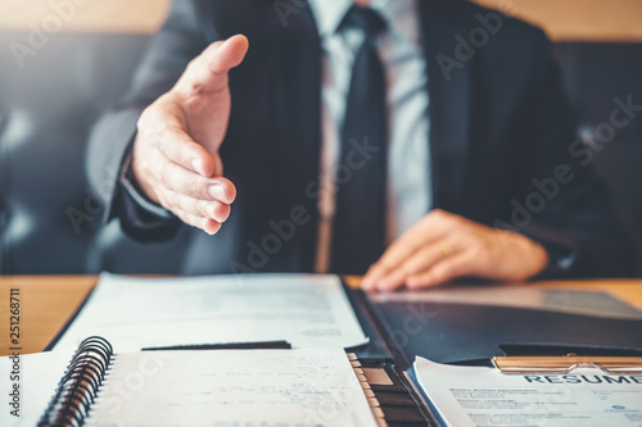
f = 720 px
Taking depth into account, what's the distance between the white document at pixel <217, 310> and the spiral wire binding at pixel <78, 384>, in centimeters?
17.2
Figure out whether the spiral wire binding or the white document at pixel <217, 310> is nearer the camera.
spiral wire binding
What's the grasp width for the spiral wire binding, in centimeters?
2.1
